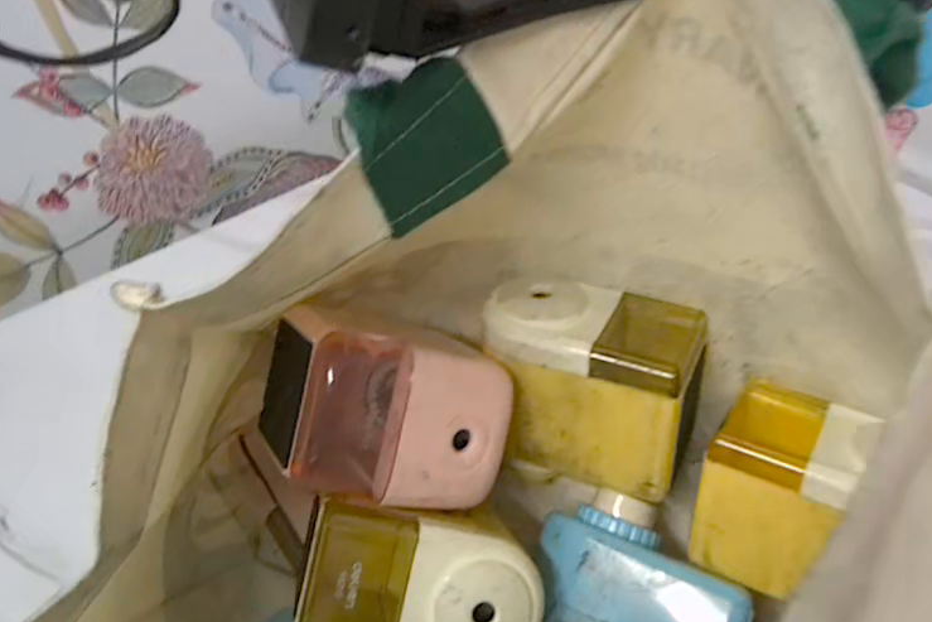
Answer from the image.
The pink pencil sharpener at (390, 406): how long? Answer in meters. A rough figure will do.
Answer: About 0.09 m
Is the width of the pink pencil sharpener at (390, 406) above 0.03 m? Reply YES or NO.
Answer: YES
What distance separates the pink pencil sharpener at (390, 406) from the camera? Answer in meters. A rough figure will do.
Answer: About 0.30 m
